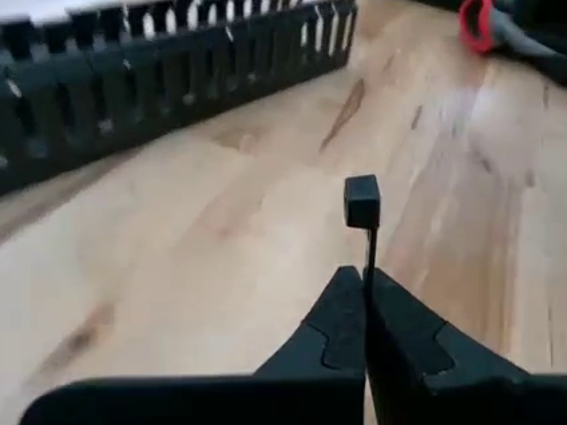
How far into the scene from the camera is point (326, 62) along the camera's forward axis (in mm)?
289

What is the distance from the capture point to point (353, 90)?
11.17 inches

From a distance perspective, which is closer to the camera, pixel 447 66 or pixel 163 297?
pixel 163 297

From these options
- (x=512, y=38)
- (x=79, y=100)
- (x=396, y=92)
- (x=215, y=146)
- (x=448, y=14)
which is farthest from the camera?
(x=448, y=14)

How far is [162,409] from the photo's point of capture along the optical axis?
0.119ft

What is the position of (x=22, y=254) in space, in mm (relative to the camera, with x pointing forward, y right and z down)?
(157, -90, 15)

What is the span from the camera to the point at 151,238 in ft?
0.551

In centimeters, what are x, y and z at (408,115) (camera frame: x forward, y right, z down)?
(26.6, 7.9, -6.1)

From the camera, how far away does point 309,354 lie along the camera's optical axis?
62mm

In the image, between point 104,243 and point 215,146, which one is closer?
point 104,243

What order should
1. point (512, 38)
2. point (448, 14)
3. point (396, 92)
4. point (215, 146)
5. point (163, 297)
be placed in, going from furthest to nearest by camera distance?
1. point (448, 14)
2. point (512, 38)
3. point (396, 92)
4. point (215, 146)
5. point (163, 297)

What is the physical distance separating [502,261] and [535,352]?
0.143ft

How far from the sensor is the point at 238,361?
0.436ft

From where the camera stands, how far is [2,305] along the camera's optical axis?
142 millimetres

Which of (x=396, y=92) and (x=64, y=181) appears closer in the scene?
(x=64, y=181)

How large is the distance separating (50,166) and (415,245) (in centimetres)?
15.3

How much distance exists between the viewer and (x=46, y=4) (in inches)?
13.30

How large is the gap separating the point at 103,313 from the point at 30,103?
0.272ft

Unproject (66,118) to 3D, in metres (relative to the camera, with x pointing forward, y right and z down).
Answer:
(0.180, -0.086, -0.038)

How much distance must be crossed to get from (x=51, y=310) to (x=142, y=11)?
15.9 centimetres

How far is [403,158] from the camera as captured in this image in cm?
22.8

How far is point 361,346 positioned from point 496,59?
37.6 centimetres
